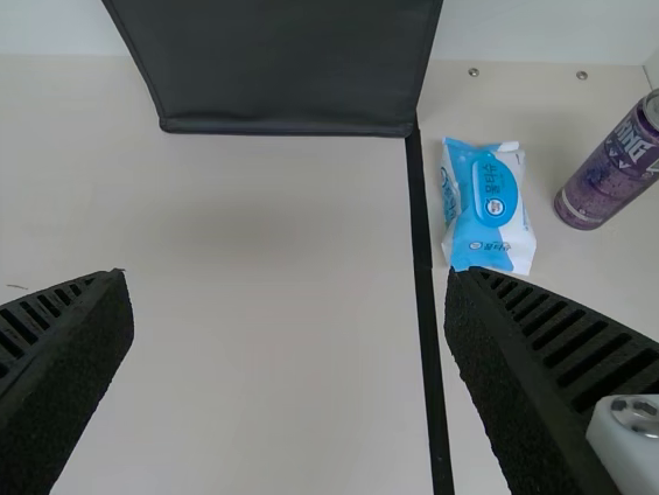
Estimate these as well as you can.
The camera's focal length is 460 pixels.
Operator: Say whether the spot at pixel x=434, y=88 sits closer to the lens than the spot at pixel x=486, y=453 does. Answer yes or no.
Robot: no
Operator: Say whether the spot at pixel x=207, y=157 sits closer to the lens than the purple can seen at x=626, y=160 does. Answer yes or no.
Robot: no
Operator: Say whether the spot at pixel x=426, y=431 sits closer to the lens than the spot at pixel x=610, y=21 does. Answer yes or no.
Robot: yes
Operator: How far is the spot at pixel x=109, y=81 from where the picture was taken? (in centimeters)
Robot: 56.8 cm
Operator: how far away is the spot at pixel x=78, y=99 from the camera in this shot
(in centimeters)
Robot: 55.3 cm
Operator: What distance is there between the purple can seen at x=626, y=160 and the spot at pixel x=109, y=81? (in centimeters)
Robot: 57.6 cm
Operator: What's the length of the vector from the spot at pixel x=207, y=157 to the spot at pixel x=434, y=88? (in centimeters)
Robot: 29.6 cm
Operator: What's the distance between the spot at pixel x=78, y=99 and the spot at pixel x=426, y=431? (in centimeters)
Robot: 54.3 cm
